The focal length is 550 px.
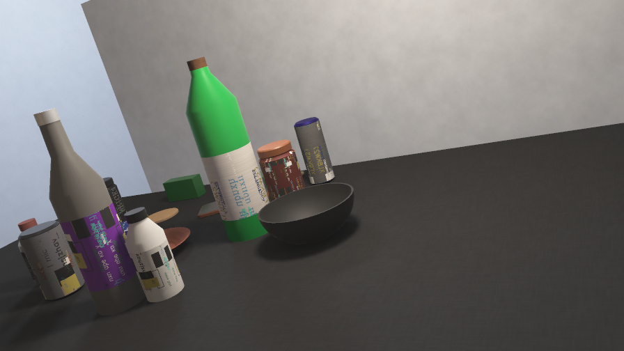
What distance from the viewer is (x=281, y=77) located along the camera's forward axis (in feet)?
4.969

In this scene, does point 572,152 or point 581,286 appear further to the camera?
point 572,152

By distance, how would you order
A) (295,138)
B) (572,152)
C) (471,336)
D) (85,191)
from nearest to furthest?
(471,336), (85,191), (572,152), (295,138)

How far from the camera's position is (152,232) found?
776mm

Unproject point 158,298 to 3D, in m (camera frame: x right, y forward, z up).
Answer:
(-0.221, 0.788, -0.177)

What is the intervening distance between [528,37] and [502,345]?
0.917 metres

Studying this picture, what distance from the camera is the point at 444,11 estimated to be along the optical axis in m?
1.271

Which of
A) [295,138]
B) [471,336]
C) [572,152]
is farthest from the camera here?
[295,138]

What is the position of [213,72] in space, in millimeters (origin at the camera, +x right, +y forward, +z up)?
(-289, 1603, 303)

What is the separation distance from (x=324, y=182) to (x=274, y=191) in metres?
0.200

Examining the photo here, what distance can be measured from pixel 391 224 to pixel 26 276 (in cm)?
75.6

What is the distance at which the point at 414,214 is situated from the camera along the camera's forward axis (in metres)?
0.832

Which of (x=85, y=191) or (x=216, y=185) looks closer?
(x=85, y=191)

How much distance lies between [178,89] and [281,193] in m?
0.872

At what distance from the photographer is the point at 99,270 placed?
774 millimetres

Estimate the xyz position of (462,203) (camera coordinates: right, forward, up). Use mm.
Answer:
(226, 824, -41)

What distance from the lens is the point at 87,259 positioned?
2.524 feet

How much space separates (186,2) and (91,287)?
1.012 m

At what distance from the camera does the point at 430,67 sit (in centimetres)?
133.1

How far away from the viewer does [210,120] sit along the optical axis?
0.877m

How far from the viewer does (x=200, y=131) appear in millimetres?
888

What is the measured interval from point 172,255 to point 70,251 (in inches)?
9.43
